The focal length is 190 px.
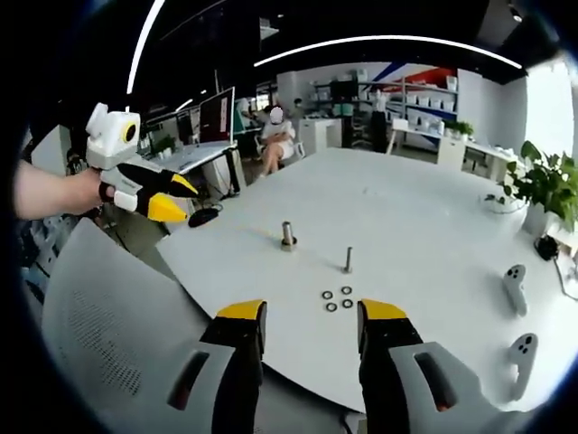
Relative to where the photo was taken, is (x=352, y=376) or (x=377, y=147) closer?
(x=352, y=376)

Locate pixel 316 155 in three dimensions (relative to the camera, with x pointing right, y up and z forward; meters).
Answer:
(0.074, 0.357, 1.059)

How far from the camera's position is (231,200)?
653 mm

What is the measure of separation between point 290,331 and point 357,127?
15.466ft

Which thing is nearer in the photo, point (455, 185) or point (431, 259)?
point (431, 259)

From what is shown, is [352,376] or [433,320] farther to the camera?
[433,320]

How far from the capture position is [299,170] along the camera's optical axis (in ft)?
2.79

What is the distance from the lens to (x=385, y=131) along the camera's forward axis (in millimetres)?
3764

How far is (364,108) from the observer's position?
4373mm

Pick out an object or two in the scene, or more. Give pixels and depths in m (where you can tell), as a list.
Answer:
- person [275, 136]
- thin threaded stud [349, 260]: 0.327 m
- white table [405, 208]: 0.515 m
- potted plant [542, 185]

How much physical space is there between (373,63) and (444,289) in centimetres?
607.6

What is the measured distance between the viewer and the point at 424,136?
13.298 ft

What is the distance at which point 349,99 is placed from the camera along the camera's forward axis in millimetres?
3514

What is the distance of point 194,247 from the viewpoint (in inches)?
17.27

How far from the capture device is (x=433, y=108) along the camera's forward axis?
3.50 m

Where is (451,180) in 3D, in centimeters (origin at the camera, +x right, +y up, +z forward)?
(69.2, 17.8, 69.1)

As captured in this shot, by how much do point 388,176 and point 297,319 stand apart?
67.5 centimetres

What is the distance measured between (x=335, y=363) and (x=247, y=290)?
0.656 ft
